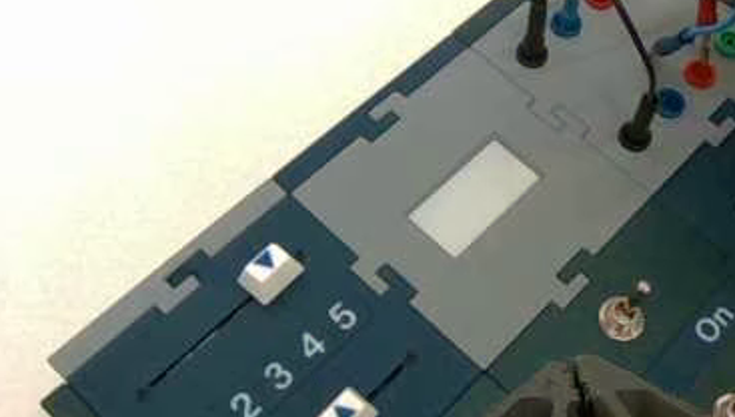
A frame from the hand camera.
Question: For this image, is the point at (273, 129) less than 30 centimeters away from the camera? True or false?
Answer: false

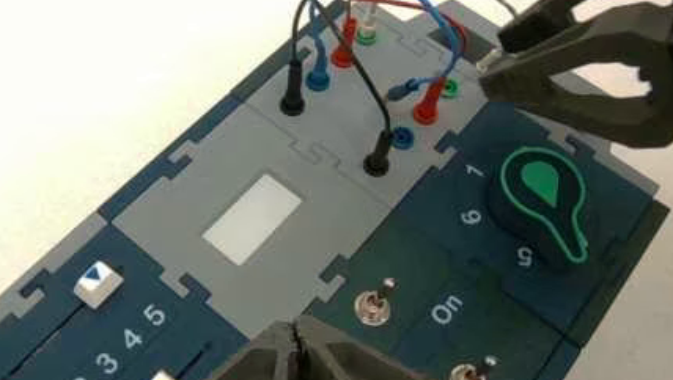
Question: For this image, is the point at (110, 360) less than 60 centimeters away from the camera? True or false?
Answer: true

